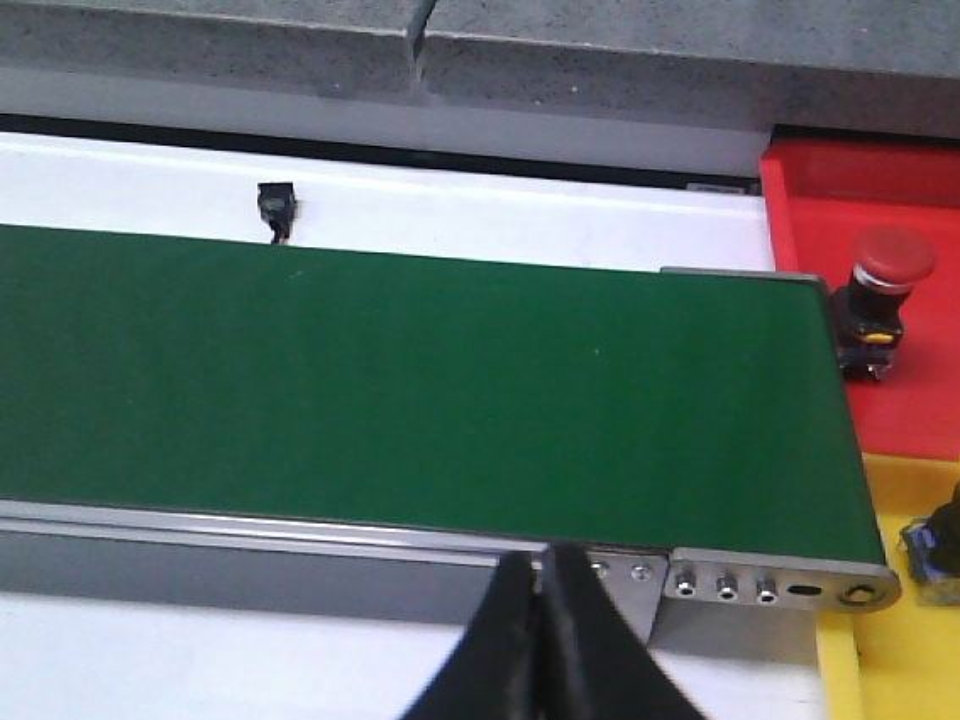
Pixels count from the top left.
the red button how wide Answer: 1.4 inches
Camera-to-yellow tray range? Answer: 12.9 inches
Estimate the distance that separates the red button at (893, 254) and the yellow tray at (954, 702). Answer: 7.7 inches
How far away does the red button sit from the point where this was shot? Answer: 15.5 inches
